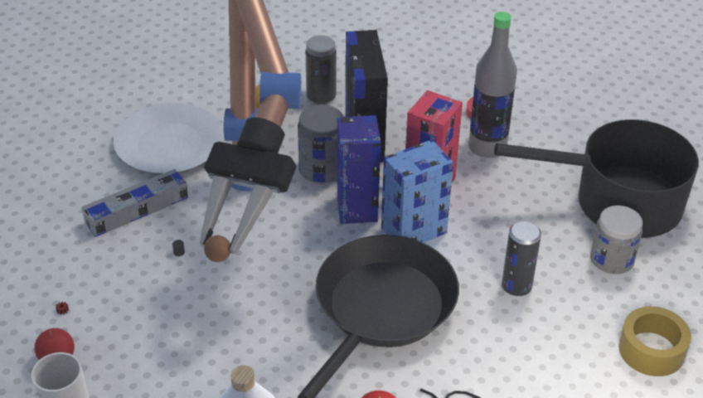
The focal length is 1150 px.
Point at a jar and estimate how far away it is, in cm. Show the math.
Pixel: (321, 69)
Opposite edges: (306, 69), (336, 69)
Apparent span = 336 - 306 = 30 px
True span: about 5.9 cm
Depth = focal length * true span / apparent span = 1150 * 5.9 / 30 = 226.2 cm
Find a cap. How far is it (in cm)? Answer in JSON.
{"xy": [178, 248], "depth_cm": 201.3}
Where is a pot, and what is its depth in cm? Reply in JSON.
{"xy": [631, 166], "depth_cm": 220.6}
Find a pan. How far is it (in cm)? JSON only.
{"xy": [382, 296], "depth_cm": 195.7}
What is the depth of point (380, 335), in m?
1.894
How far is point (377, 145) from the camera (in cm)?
197.0
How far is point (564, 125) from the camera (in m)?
2.303
